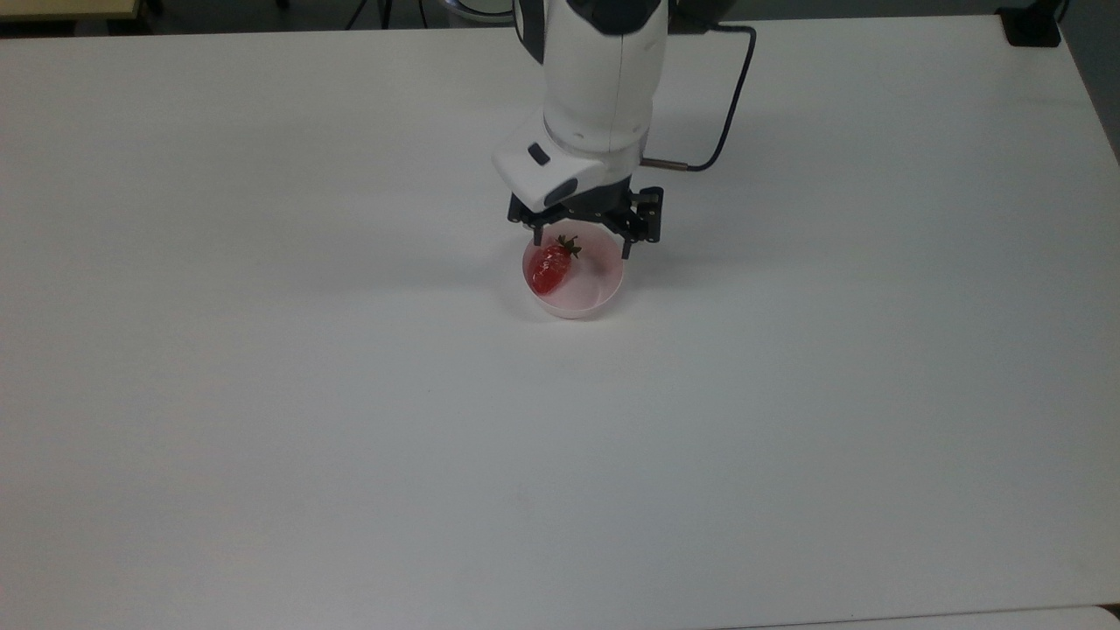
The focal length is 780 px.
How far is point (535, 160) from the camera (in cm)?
61.9
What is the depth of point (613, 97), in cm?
54.4
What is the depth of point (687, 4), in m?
0.591
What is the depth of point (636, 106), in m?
0.562
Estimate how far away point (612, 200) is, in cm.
68.5
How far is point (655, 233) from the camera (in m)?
0.754
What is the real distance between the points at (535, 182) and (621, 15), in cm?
15.6
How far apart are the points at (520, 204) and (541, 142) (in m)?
0.130
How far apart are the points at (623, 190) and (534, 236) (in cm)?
14.5
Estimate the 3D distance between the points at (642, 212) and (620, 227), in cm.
2.7
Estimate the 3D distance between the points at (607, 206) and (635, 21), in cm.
21.1
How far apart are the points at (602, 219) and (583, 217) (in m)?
0.025
